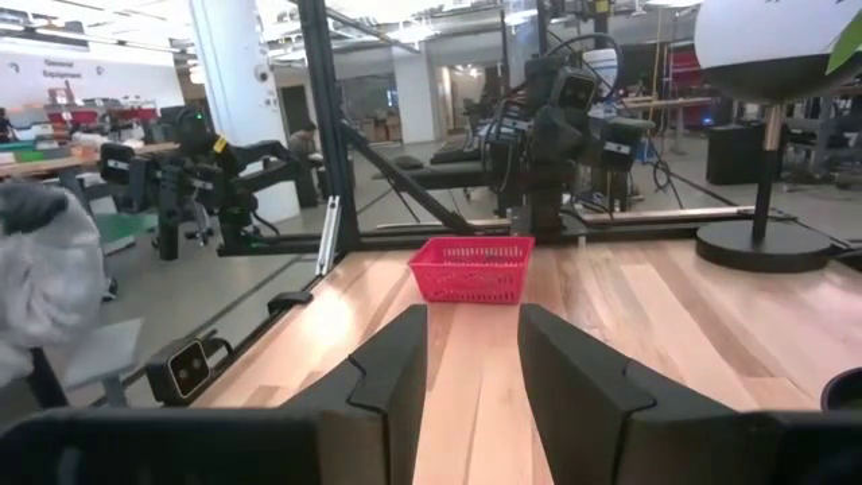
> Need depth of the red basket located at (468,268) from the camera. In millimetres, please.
Its depth is about 539 mm.
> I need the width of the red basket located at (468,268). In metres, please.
My estimate is 0.142 m.
